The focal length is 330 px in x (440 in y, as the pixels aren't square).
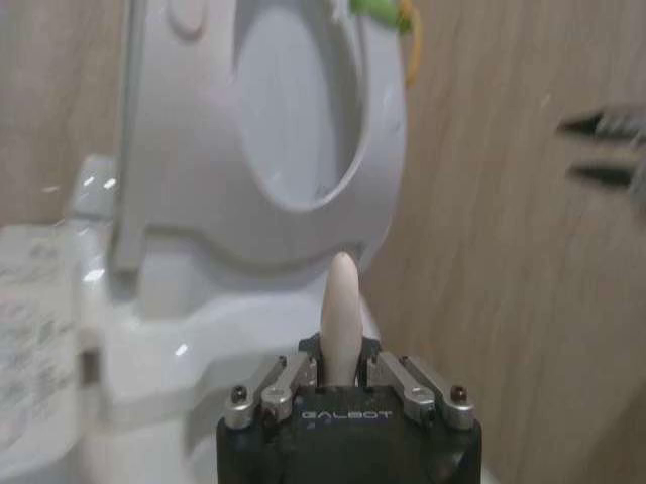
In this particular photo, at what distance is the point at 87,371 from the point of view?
0.34m

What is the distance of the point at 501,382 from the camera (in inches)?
26.15

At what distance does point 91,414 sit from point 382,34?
489 millimetres

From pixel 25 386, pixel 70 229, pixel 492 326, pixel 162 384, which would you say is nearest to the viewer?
pixel 25 386

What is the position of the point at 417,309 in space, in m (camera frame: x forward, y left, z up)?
(0.814, -0.227, -0.117)

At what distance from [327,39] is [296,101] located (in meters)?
0.09

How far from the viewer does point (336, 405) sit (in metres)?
0.12

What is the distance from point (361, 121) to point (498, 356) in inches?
18.74

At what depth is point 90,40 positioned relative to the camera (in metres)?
0.56

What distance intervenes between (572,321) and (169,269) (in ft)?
2.14

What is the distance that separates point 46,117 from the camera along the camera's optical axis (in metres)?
0.54

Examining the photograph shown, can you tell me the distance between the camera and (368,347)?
0.572 ft

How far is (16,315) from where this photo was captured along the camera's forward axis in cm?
25.7

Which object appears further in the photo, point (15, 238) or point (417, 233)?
point (417, 233)

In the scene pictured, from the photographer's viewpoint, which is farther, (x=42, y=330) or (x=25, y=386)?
(x=42, y=330)

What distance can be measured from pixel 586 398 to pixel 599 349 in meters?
0.07

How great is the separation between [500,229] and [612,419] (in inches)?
11.82

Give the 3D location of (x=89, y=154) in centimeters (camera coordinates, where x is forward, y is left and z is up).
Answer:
(58.1, 42.6, 12.4)

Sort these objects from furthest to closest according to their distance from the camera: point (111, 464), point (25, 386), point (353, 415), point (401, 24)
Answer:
point (401, 24) > point (111, 464) > point (25, 386) > point (353, 415)

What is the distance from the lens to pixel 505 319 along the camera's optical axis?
0.66 m

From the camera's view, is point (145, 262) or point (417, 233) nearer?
point (145, 262)

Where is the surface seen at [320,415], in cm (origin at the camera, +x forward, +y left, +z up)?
(11.6, 0.2, -4.5)

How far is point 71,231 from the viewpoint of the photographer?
1.288 feet
